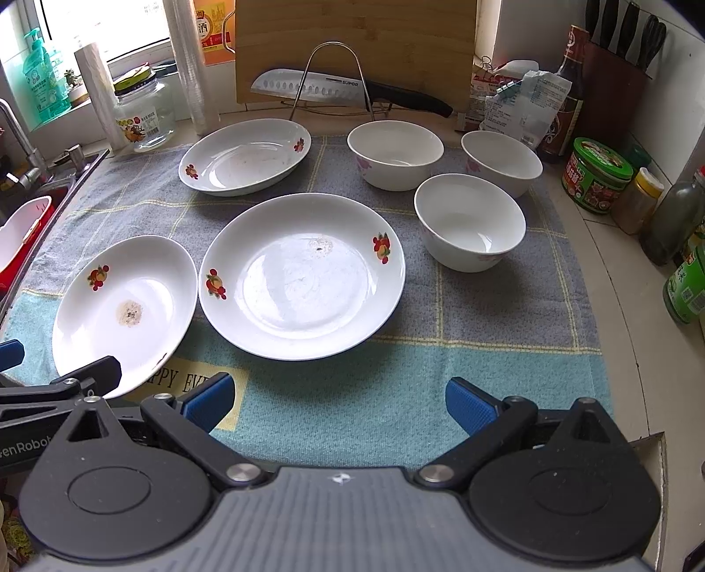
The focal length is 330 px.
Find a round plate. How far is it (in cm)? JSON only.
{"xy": [243, 157], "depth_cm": 42.2}
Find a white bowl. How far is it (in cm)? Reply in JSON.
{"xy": [397, 153], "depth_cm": 39.3}
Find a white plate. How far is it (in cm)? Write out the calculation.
Pixel: (294, 280)
Opposite edges: (198, 276), (404, 276)
Apparent size = 404 - 198 = 206 px
True size ≈ 18.3 cm
Depth = focal length × true size / apparent size = 330 × 18.3 / 206 = 29.3 cm
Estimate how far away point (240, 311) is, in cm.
28.4
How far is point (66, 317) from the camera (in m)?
0.26
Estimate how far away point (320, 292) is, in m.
0.30
